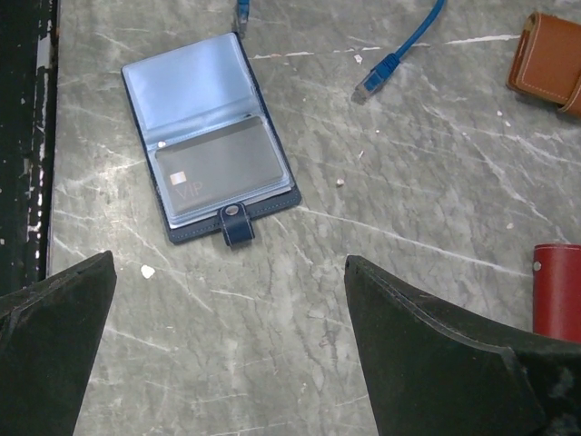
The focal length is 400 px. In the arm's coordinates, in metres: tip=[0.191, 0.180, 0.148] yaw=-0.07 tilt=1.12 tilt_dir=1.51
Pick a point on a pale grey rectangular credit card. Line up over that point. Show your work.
Pale grey rectangular credit card: at (220, 165)
Spot straight below the gripper: (238, 290)
Error right in the picture ≈ -0.014 m
Error up in the picture ≈ 0.091 m
Picture right, in the arm's axes = (cos(yaw), sin(yaw)) = (cos(-0.07), sin(-0.07)) = (0.998, -0.070)
Picture up, in the arm's axes = (-sin(yaw), cos(yaw)) = (0.070, 0.998)
Move = error right × picture right + error up × picture up = -0.014 × (0.998, -0.070) + 0.091 × (0.070, 0.998) = (-0.008, 0.092) m
Target = tip + move = (0.191, 0.180) + (-0.008, 0.092) = (0.183, 0.272) m
Distance to move = √((-0.008)² + 0.092²) = 0.092 m
Lined up already (within 0.02 m)? 0.092 ≥ 0.02, so no
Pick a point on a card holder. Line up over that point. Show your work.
Card holder: at (565, 70)
Spot straight below the gripper: (238, 290)
Error right in the picture ≈ 0.254 m
Error up in the picture ≈ 0.168 m
Picture right, in the arm's axes = (cos(yaw), sin(yaw)) = (cos(-0.07), sin(-0.07)) = (0.998, -0.070)
Picture up, in the arm's axes = (-sin(yaw), cos(yaw)) = (0.070, 0.998)
Move = error right × picture right + error up × picture up = 0.254 × (0.998, -0.070) + 0.168 × (0.070, 0.998) = (0.265, 0.150) m
Target = tip + move = (0.191, 0.180) + (0.265, 0.150) = (0.456, 0.330) m
Distance to move = √(0.265² + 0.150²) = 0.305 m
Lined up already (within 0.02 m)? 0.305 ≥ 0.02, so no
